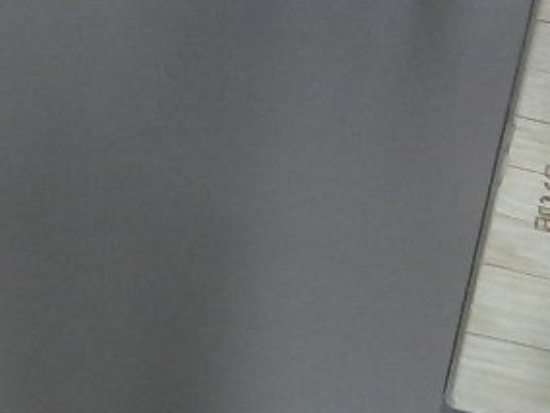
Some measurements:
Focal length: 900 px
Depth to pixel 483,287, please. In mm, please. 388 mm
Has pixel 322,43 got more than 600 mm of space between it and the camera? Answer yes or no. no
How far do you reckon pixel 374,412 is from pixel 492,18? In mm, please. 185 mm
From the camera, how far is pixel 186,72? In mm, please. 404 mm
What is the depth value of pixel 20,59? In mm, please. 407 mm
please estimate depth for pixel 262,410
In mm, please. 400 mm
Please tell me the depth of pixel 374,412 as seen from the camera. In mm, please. 398 mm
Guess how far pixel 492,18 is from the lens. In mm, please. 400 mm
